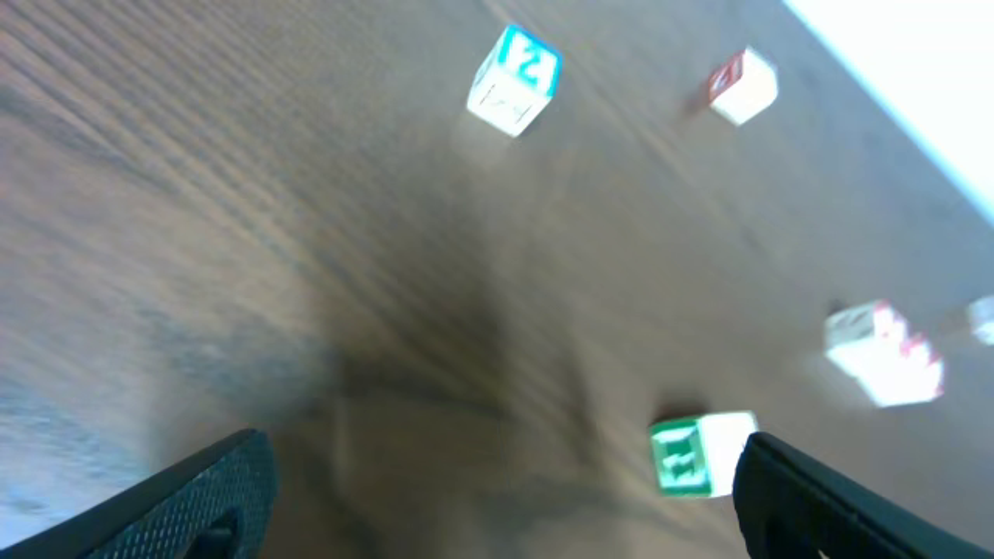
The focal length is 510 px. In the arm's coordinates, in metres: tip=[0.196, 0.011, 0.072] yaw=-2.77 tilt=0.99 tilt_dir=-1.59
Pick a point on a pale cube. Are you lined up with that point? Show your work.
Pale cube: pixel (516, 79)
Spot straight below the gripper: (365, 477)
Gap right in the picture ≈ 0.035 m
Gap up in the picture ≈ 0.159 m
Picture right, in the arm's axes = (cos(yaw), sin(yaw)) = (cos(-2.77), sin(-2.77)) = (-0.932, -0.363)
Picture up, in the arm's axes = (-sin(yaw), cos(yaw)) = (0.363, -0.932)
Move = gap right × picture right + gap up × picture up = 0.035 × (-0.932, -0.363) + 0.159 × (0.363, -0.932) = (0.025, -0.161) m
Goal = tip + move = (0.196, 0.011) + (0.025, -0.161) = (0.221, -0.150) m
Distance to move = √(0.025² + (-0.161)²) = 0.163 m
Lined up (within 0.02 m)? 0.163 ≥ 0.02, so no
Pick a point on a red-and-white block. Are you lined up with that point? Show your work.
Red-and-white block: pixel (889, 357)
Spot straight below the gripper: (365, 477)
Gap right in the picture ≈ 0.293 m
Gap up in the picture ≈ 0.075 m
Picture right, in the arm's axes = (cos(yaw), sin(yaw)) = (cos(-2.77), sin(-2.77)) = (-0.932, -0.363)
Picture up, in the arm's axes = (-sin(yaw), cos(yaw)) = (0.363, -0.932)
Move = gap right × picture right + gap up × picture up = 0.293 × (-0.932, -0.363) + 0.075 × (0.363, -0.932) = (-0.246, -0.176) m
Goal = tip + move = (0.196, 0.011) + (-0.246, -0.176) = (-0.050, -0.165) m
Distance to move = √((-0.246)² + (-0.176)²) = 0.302 m
Lined up (within 0.02 m)? 0.302 ≥ 0.02, so no
